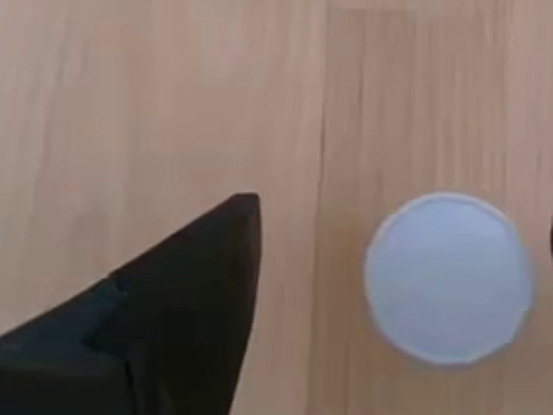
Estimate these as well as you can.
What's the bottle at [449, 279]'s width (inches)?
1.0 inches
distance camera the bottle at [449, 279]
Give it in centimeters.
9.8 centimeters
